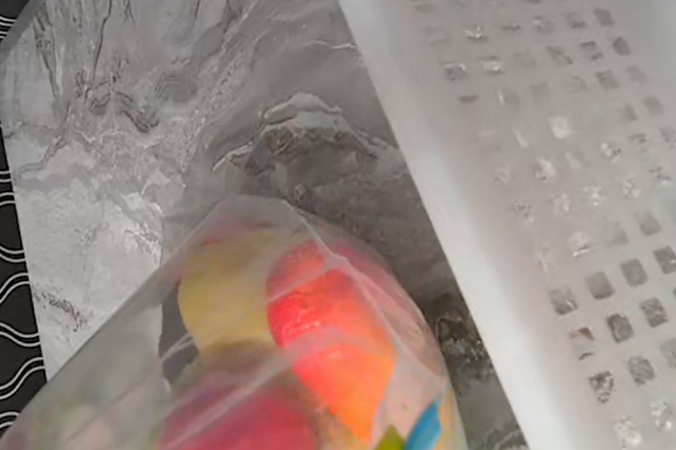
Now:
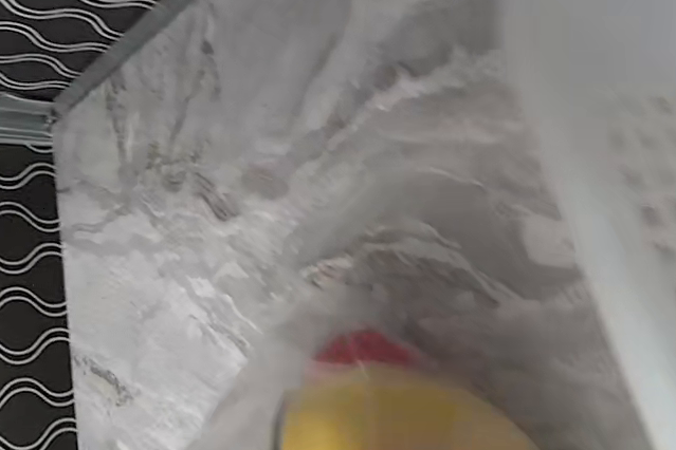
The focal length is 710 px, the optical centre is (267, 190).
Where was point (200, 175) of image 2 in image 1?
[122, 94]
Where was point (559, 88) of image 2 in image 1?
out of view
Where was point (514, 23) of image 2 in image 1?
out of view
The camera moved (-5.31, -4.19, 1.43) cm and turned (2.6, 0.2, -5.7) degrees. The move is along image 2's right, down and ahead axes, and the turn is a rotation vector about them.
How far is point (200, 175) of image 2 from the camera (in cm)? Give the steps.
Match in image 1: (122, 94)
Lens distortion: small
Without the rotation = (122, 94) rotated by (-2.6, -0.2, 5.7) degrees = (129, 113)
Parallax in x = 129 − 200 = -71 px
Pixels from centre = 129 − 267 = -138 px
Depth = (focal length × move right − pixels from centre × move ahead) / parallax = (710 × (-5.31) − (-138) × 1.43) / (-71) = (-3770.1 − (-197.34)) / (-71) = -3572.76 / (-71) = 50.3 cm
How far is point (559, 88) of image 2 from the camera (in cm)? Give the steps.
Match in image 1: out of view, so can't triangulate
Depth by eye ≈ 19.6 cm
